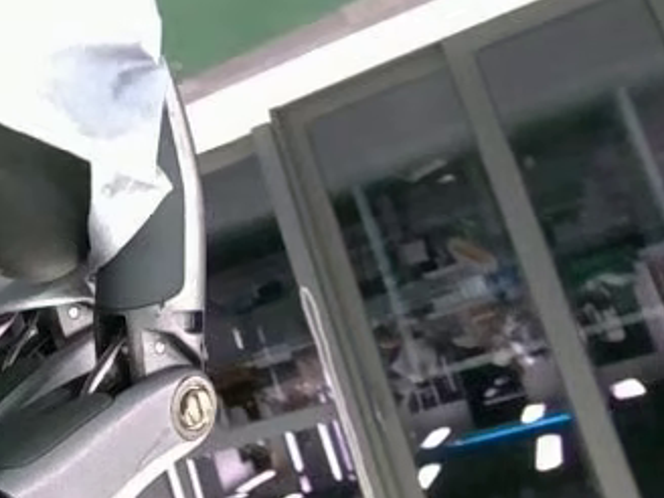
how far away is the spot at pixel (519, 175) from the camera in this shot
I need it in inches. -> Around 106.3 inches.
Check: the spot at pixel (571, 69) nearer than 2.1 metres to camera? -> No
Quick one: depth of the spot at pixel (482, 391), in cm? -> 268.5 centimetres, roughly.
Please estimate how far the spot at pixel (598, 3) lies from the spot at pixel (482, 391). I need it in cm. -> Estimated: 115.1 centimetres.
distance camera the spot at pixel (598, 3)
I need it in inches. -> The camera is 105.5 inches from the spot at pixel (598, 3).
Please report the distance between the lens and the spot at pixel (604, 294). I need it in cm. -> 265.6 centimetres.
